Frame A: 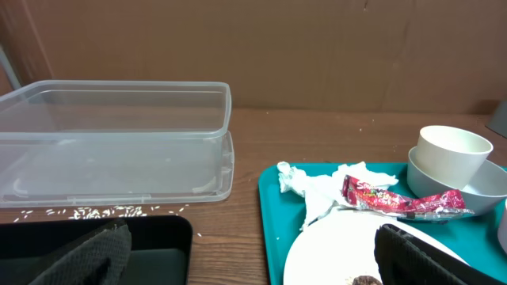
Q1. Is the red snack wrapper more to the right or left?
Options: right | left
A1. right

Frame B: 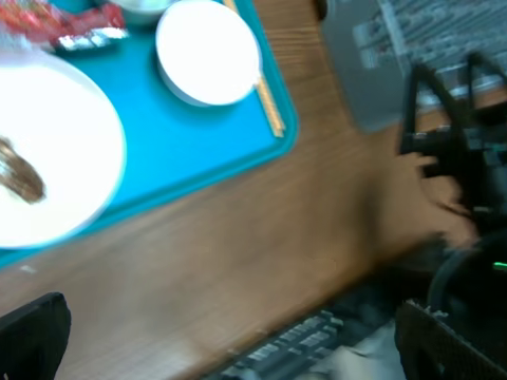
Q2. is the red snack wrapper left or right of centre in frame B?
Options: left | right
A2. left

